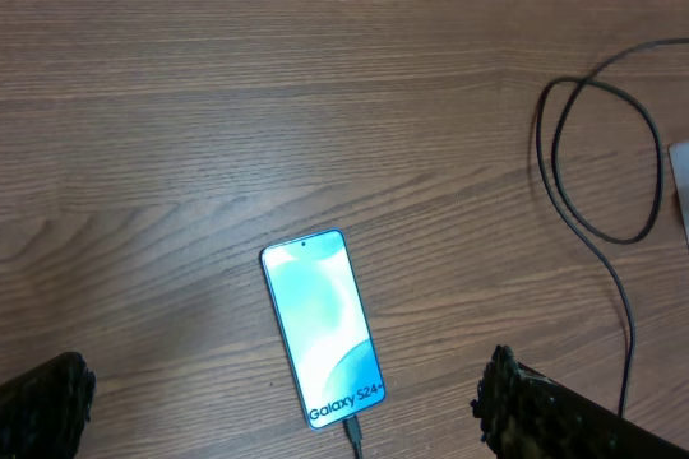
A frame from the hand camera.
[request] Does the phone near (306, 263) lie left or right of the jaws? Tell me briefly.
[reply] To reach the phone near (306, 263), the hand has to go right.
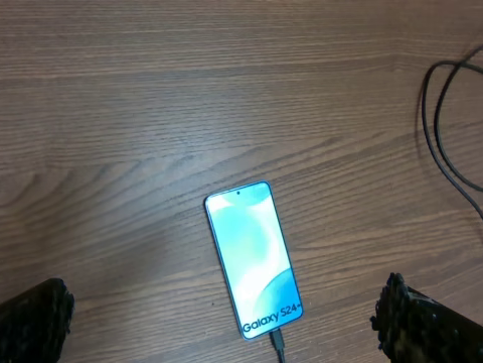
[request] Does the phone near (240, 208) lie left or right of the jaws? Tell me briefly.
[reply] To reach the phone near (240, 208), the hand has to go right.
